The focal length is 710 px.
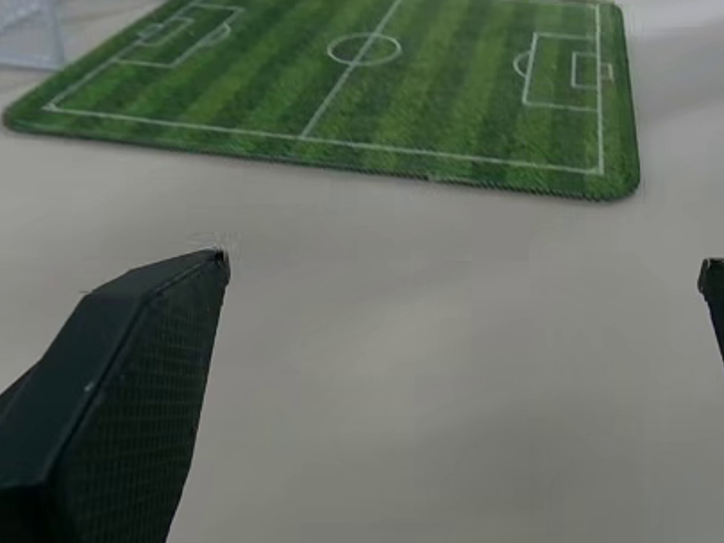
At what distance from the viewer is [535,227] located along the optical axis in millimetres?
208

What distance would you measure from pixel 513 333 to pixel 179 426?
0.349ft

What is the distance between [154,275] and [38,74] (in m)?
0.25

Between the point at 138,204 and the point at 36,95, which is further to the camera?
the point at 36,95

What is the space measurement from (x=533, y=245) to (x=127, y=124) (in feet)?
0.51

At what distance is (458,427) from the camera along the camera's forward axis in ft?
0.50

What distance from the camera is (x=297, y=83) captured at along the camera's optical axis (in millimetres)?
285

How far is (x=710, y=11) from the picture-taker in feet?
1.15

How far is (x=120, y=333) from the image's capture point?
72 mm

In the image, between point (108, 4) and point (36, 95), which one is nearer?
point (36, 95)

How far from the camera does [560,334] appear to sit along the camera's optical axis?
17.2cm

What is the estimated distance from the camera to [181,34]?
0.33 m

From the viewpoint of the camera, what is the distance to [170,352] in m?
0.08

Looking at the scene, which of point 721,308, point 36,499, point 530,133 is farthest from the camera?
point 530,133

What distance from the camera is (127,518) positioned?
70 mm

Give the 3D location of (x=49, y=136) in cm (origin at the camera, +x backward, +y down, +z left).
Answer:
(-25.8, -4.9, 11.2)

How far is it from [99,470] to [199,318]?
3.0 cm

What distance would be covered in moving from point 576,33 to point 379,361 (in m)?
0.23

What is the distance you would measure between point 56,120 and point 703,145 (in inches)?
9.29

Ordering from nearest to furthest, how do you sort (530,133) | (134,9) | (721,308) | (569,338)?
(721,308) < (569,338) < (530,133) < (134,9)

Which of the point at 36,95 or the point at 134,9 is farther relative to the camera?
the point at 134,9

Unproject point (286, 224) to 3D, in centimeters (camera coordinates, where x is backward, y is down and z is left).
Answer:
(-21.3, -1.4, 2.2)

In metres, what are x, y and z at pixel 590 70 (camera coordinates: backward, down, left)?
(-0.291, -0.086, -0.098)
